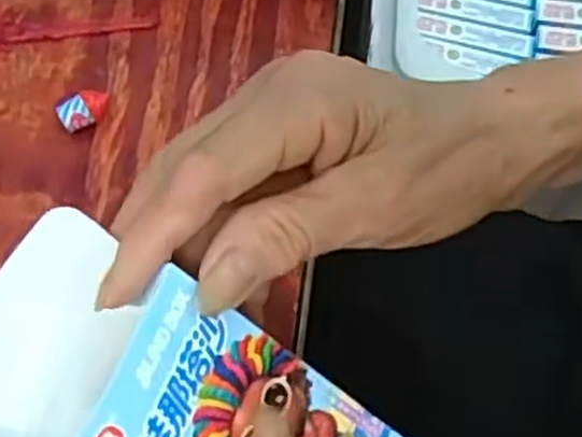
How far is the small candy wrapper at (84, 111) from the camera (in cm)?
35.0
